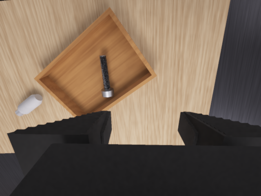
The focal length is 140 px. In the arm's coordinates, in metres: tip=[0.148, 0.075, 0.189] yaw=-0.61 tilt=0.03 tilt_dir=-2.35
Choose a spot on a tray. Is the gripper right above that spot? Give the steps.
Tray: pixel (84, 70)
Where the gripper would land: (140, 84)
Offset right in the picture: about -0.083 m
Offset up in the picture: about 0.014 m
Picture right, in the arm's axes = (cos(yaw), sin(yaw)) = (cos(-0.61), sin(-0.61)) = (0.820, -0.573)
Picture up, in the arm's axes = (-sin(yaw), cos(yaw)) = (0.573, 0.820)
Move = offset right * picture right + offset up * picture up = -0.083 * (0.820, -0.573) + 0.014 * (0.573, 0.820) = (-0.060, 0.059) m
Target = tip + move = (0.148, 0.075) + (-0.060, 0.059) = (0.088, 0.134) m
Length of the move = sqrt((-0.060)^2 + 0.059^2) = 0.084 m
Lined up (within 0.02 m)? 0.084 >= 0.02, so no
